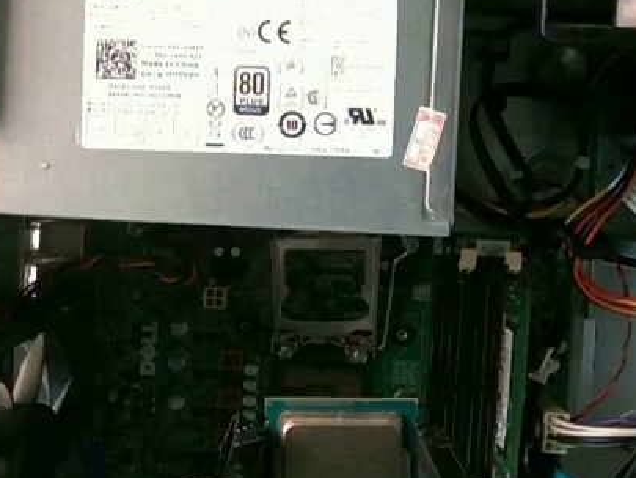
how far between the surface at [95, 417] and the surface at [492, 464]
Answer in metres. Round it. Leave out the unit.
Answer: 0.19
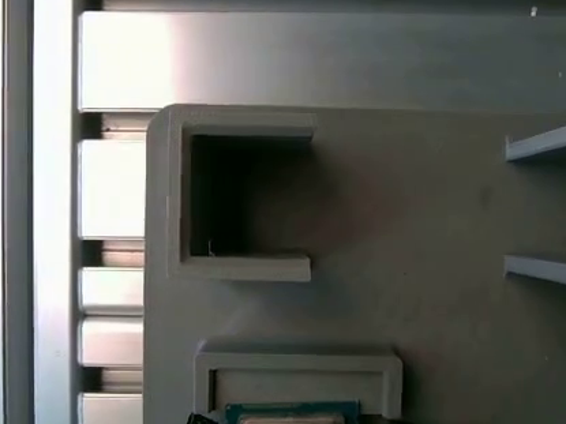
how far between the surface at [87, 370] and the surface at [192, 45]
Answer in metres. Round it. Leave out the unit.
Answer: 0.11
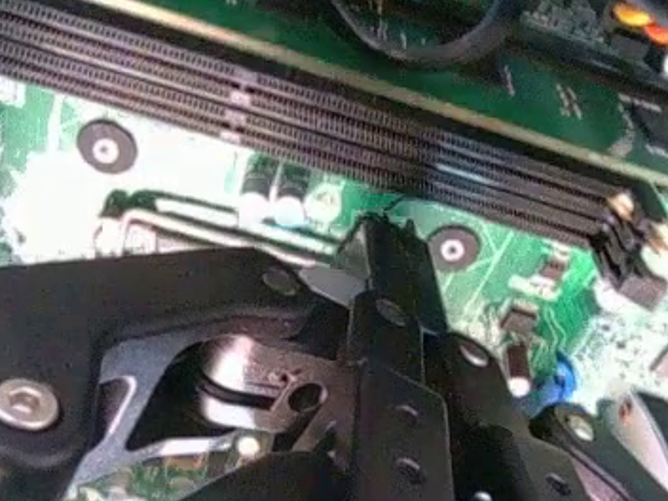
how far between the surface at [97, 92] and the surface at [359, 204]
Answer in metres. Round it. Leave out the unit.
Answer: 0.06
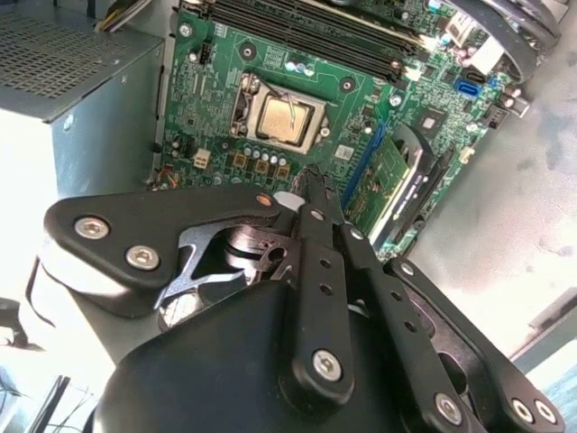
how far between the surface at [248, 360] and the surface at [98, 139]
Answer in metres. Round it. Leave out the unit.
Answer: 0.16
